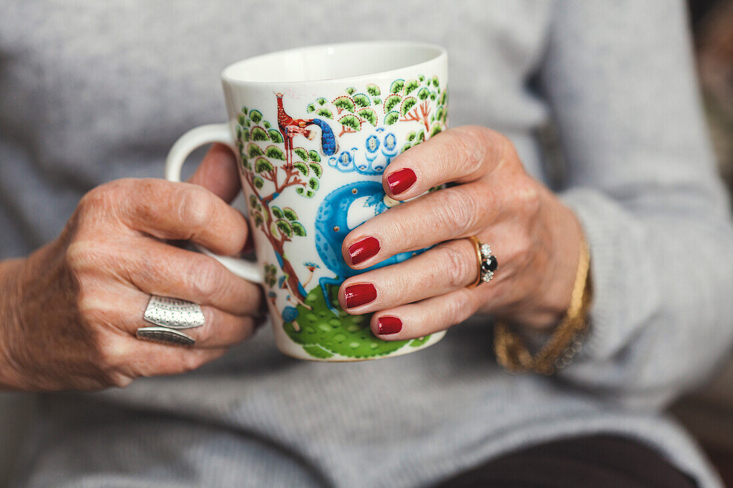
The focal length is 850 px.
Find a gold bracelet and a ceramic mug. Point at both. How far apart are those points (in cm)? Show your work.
Gold bracelet: pixel (558, 337), depth ≈ 39.3 cm
Ceramic mug: pixel (322, 174), depth ≈ 28.4 cm
Offset across the image ≈ 12.3 cm
Depth offset = 39.3 − 28.4 = 10.9 cm
Straight-line distance = √(offset across the image² + depth offset²) = √(12.3² + 10.9²) = 16.4 cm
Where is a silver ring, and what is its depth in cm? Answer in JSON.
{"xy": [170, 321], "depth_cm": 30.4}
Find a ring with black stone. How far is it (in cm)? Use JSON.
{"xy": [484, 262], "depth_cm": 30.8}
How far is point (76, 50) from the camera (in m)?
0.38
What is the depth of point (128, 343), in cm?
30.9
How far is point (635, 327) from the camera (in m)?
0.39
